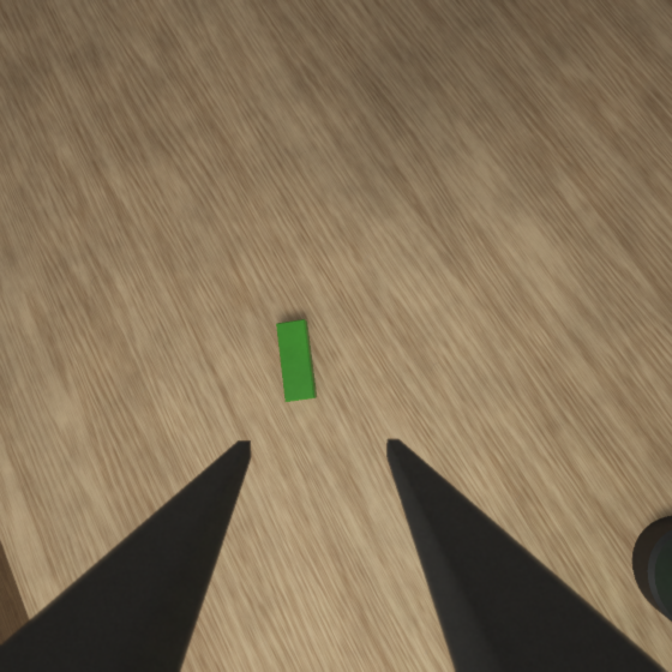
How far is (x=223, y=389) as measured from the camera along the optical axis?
35.3cm

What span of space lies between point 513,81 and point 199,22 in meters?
0.383

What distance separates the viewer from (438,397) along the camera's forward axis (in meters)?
0.332

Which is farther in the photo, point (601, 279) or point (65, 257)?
point (65, 257)

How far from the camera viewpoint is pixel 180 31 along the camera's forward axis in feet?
1.362

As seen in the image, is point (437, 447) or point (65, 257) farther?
point (65, 257)

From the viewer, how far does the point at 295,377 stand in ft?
1.084

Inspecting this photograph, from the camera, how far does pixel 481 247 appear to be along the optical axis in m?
0.346

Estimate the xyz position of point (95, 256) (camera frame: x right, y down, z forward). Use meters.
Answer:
(-0.280, -0.093, 0.387)

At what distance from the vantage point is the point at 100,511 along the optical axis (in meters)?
0.349

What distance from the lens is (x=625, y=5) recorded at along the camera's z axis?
36.5 centimetres

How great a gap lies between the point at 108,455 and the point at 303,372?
0.231 m

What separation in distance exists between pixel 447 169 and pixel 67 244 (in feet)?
1.454

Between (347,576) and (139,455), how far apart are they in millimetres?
245

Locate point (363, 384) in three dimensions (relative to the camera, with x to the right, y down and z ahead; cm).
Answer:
(2.8, 5.0, 34.0)

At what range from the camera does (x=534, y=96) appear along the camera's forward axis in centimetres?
36.1
